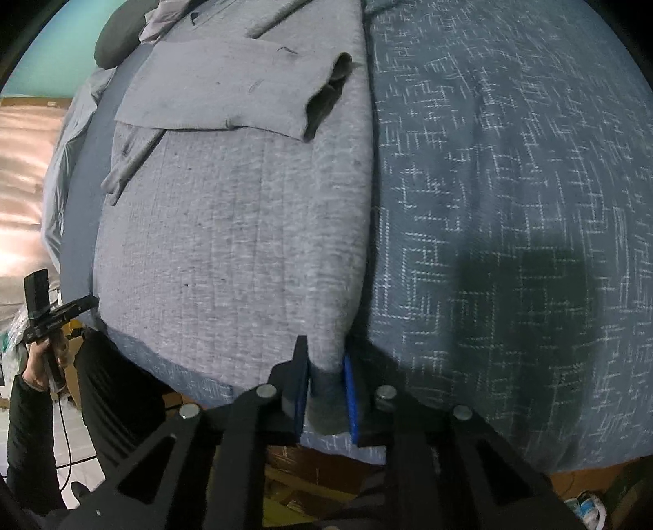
<question>does the folded sleeve at (229, 94) sit closer to the lens than the spot at pixel (385, 403) does</question>
<answer>No.</answer>
<question>Tell me how far into the scene the spot at pixel (355, 301) sits, measured from the camera. No need to be exact.</question>
<answer>Around 11 cm.</answer>
<question>What's the distance from my viewpoint to the blue bedspread at (509, 183)? No need to be exact.</question>
<answer>Around 9 cm.</answer>
